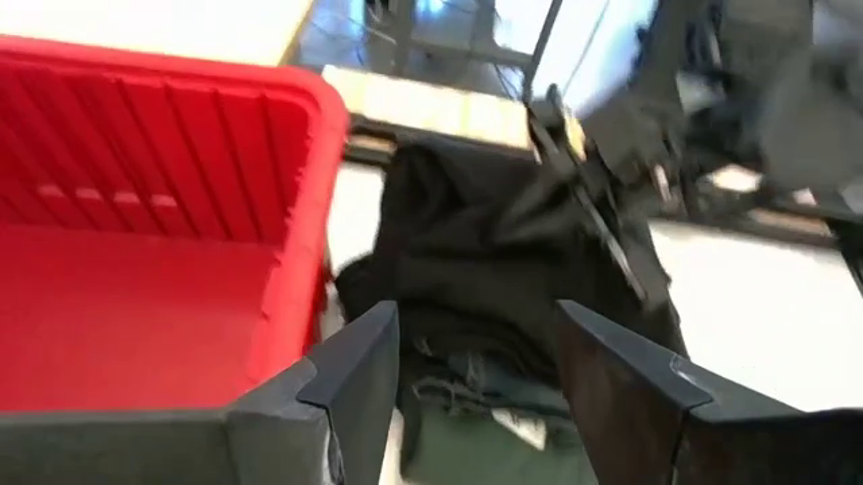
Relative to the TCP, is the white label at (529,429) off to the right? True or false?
True

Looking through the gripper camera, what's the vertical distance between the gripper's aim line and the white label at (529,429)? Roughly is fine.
Down 20 centimetres

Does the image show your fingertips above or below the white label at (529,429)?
Above

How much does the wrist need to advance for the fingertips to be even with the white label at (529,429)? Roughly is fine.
About 19 centimetres

